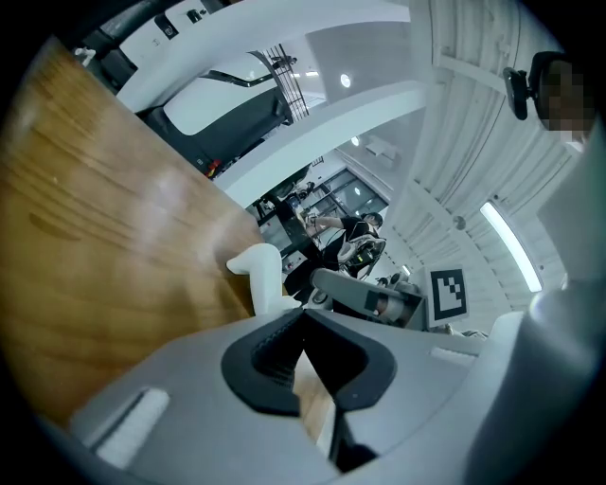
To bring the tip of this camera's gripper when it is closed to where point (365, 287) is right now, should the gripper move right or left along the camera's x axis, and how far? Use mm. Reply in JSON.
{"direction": "right", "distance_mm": 57}

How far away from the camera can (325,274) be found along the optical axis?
0.495 feet

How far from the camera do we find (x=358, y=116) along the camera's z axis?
0.771m

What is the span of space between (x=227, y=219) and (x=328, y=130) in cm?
88.0

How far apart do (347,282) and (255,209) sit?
2208 mm

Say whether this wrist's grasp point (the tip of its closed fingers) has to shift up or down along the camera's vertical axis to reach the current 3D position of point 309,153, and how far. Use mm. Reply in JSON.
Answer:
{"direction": "up", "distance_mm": 647}

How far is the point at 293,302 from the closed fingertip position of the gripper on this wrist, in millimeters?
166

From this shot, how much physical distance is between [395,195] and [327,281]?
10.423ft

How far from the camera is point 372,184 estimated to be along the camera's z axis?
19.356ft

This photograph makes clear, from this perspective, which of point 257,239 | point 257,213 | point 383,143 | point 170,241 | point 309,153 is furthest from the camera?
point 383,143

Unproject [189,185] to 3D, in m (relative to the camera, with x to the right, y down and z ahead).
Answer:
(-0.248, -0.124, 0.253)

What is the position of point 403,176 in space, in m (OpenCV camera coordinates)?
(1.717, -1.108, 2.014)

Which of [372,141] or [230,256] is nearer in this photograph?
[230,256]

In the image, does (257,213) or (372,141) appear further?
(372,141)

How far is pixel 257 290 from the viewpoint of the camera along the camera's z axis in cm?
22.6

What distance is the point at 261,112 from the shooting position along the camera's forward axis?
0.855m

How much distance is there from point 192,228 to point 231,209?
0.207m

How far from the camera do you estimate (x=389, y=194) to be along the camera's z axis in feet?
17.882

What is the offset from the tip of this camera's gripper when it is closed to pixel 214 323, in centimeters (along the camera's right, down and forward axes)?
(-12.1, 5.1, 4.0)

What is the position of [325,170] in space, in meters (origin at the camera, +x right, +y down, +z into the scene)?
(1.166, -3.756, 6.974)

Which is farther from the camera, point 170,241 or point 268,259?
point 268,259

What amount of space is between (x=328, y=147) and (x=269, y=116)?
1.820ft

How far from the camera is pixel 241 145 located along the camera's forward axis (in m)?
0.986

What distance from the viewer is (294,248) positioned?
3.973ft

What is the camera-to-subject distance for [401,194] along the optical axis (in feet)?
7.696

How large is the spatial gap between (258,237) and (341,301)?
1.278 ft

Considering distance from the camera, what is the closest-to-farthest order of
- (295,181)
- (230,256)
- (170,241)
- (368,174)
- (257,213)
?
1. (170,241)
2. (230,256)
3. (295,181)
4. (257,213)
5. (368,174)
